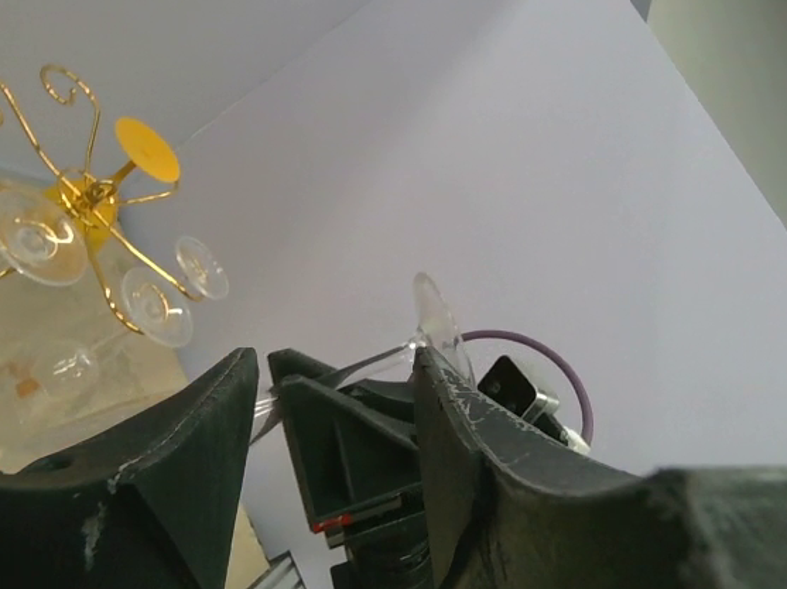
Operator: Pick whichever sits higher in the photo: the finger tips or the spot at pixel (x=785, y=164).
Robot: The spot at pixel (x=785, y=164)
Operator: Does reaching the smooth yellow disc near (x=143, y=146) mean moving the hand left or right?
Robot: Left
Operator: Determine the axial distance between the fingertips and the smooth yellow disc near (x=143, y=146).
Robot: 14.0 in
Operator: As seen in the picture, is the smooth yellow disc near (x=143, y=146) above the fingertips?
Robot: Yes
